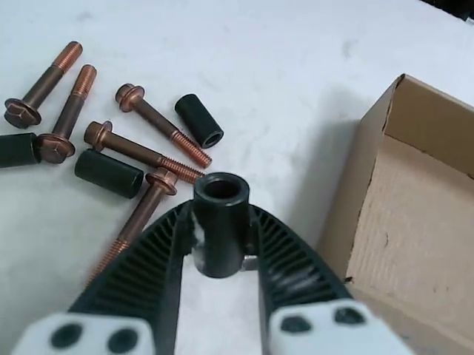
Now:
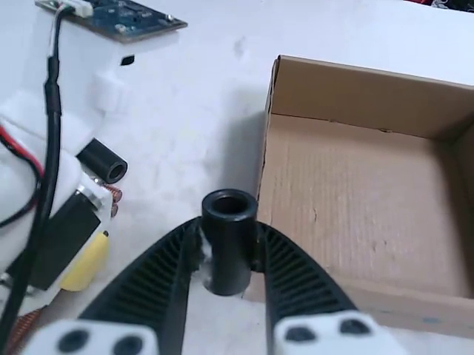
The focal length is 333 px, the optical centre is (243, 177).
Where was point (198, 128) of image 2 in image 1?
[293, 120]
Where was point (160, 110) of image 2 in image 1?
[260, 91]
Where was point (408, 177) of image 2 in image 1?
out of view
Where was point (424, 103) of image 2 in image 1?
out of view
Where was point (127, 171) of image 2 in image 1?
[219, 140]
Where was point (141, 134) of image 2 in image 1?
[238, 110]
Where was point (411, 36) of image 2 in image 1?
out of view
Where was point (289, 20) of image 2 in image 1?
[403, 36]
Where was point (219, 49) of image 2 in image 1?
[328, 46]
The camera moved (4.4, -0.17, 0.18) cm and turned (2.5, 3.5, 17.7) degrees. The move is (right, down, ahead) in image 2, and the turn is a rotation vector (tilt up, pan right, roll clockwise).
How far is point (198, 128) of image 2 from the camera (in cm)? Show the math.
In image 1: (293, 120)
Lens distortion: small
Without the rotation = (293, 120) rotated by (-2.5, -3.5, -17.7) degrees = (255, 126)
Shift in x = 255 - 198 = 57 px
Pixels from centre = 255 - 243 = 12 px
Depth = (focal length * move right - pixels from centre * move ahead) / shift = (333 * 4.4 - 12 * 0.18) / 57 = (1465.2 - 2.16) / 57 = 1463.04 / 57 = 25.7 cm
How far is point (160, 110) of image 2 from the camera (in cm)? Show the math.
In image 1: (260, 91)
Lens distortion: small
Without the rotation = (260, 91) rotated by (-2.5, -3.5, -17.7) degrees = (215, 108)
Shift in x = 215 - 160 = 55 px
Pixels from centre = 215 - 243 = -28 px
Depth = (focal length * move right - pixels from centre * move ahead) / shift = (333 * 4.4 - (-28) * 0.18) / 55 = (1465.2 - (-5.04)) / 55 = 1470.24 / 55 = 26.7 cm
